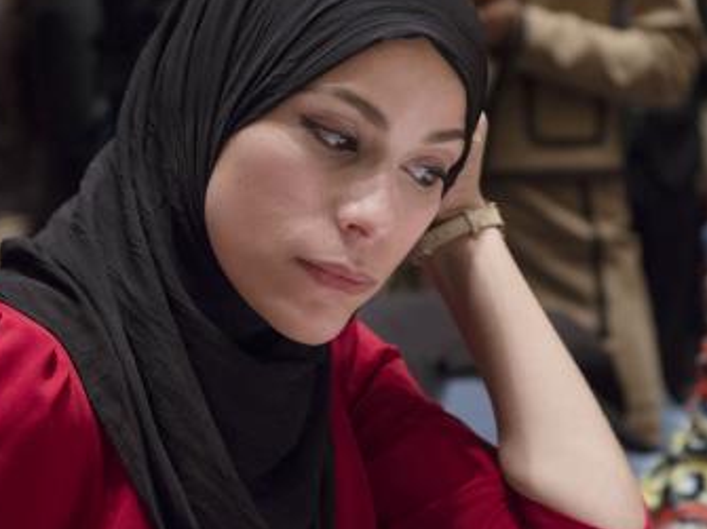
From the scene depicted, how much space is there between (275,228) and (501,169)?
2.18 meters

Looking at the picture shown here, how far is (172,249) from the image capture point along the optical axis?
1364 millimetres

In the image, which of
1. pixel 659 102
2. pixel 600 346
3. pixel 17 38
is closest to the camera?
pixel 600 346

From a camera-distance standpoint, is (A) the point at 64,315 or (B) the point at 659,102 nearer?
(A) the point at 64,315

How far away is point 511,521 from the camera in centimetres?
154

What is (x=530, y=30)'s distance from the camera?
3.34 meters

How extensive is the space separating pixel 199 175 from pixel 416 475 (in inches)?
12.9

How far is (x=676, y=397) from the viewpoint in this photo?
18.9 feet

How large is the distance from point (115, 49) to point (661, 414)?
1253 mm

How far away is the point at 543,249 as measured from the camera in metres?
3.50

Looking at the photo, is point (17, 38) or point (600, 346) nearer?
point (600, 346)

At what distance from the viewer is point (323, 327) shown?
1346 millimetres

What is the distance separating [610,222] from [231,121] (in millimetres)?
2259

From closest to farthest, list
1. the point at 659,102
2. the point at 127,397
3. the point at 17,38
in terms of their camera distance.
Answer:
the point at 127,397
the point at 659,102
the point at 17,38

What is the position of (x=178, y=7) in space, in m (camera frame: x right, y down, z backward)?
(-0.12, -0.17, -1.48)

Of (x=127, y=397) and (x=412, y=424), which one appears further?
(x=412, y=424)

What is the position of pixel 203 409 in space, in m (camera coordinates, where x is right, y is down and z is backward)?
(-0.09, 0.09, -1.31)

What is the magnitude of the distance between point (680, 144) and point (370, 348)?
3983mm

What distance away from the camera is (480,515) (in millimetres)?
1543

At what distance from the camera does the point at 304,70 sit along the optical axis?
1317mm

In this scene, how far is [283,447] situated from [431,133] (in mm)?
222

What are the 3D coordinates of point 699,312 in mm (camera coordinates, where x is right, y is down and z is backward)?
(994, 138, -6218)

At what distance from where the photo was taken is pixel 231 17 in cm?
139
